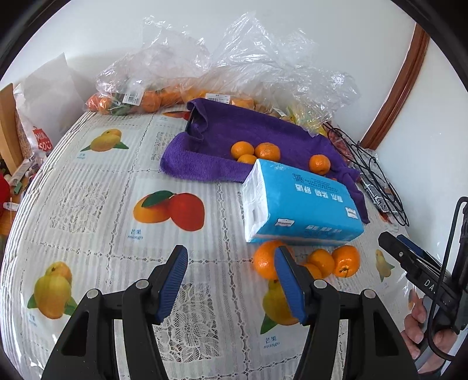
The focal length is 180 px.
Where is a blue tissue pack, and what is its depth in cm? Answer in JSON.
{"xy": [290, 205], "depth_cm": 16.9}
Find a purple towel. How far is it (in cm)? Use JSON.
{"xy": [189, 160], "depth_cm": 21.1}
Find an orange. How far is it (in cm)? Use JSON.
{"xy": [347, 257], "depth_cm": 18.0}
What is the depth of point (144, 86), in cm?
25.1
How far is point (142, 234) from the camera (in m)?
0.169
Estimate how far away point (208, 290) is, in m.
0.155
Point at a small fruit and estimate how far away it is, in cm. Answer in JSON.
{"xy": [241, 148], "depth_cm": 25.7}
